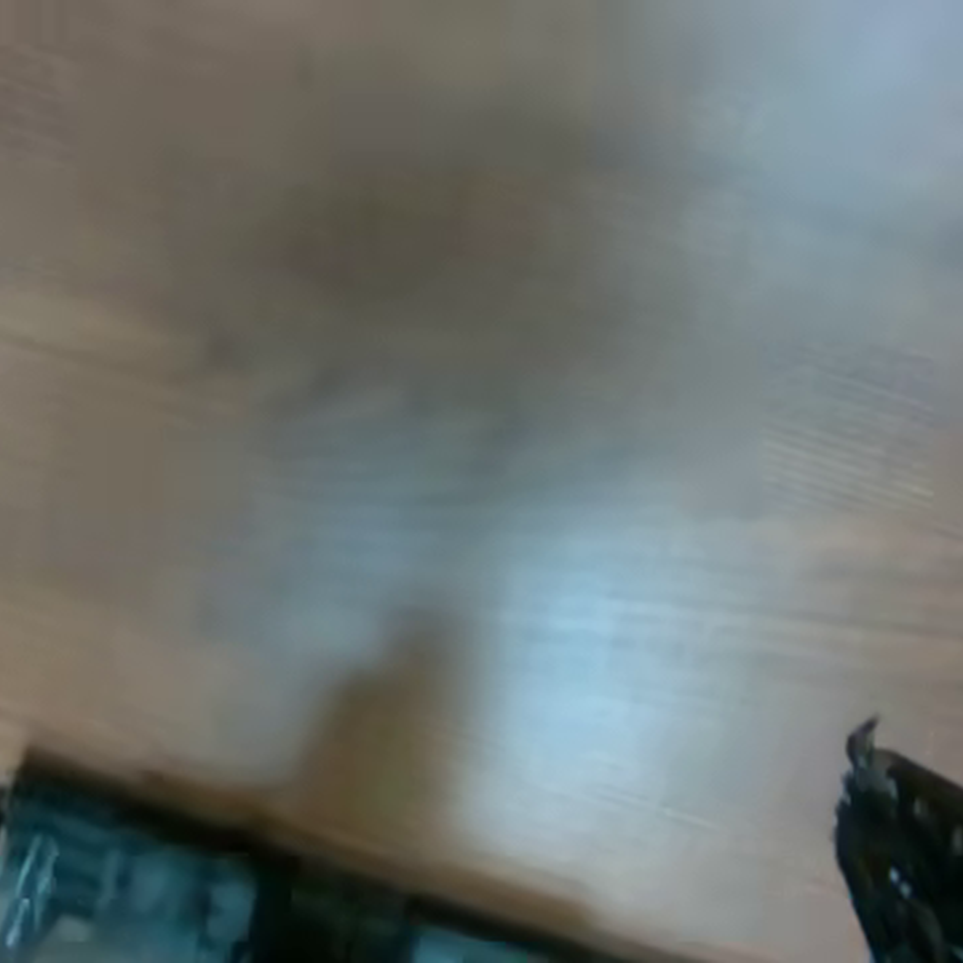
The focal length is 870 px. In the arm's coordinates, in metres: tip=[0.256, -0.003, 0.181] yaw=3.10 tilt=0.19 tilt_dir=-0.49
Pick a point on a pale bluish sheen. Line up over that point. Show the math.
Pale bluish sheen: pixel (637, 667)
Going straight down, the gripper lands at: (525, 370)
Gap right in the image ≈ 0.044 m
Gap up in the image ≈ -0.103 m
Image right, in the arm's axes = (cos(yaw), sin(yaw)) = (cos(3.10), sin(3.10)) = (-0.999, 0.042)
Image up, in the arm's axes = (-sin(yaw), cos(yaw)) = (-0.042, -0.999)
Move = gap right * image right + gap up * image up = 0.044 * (-0.999, 0.042) + (-0.103) * (-0.042, -0.999) = (-0.040, 0.105) m
New position = tip + move = (0.256, -0.003) + (-0.040, 0.105) = (0.216, 0.102) m
Length of the move = sqrt((-0.040)^2 + 0.105^2) = 0.112 m
Already lined up (within 0.02 m)? 0.112 >= 0.02, so no
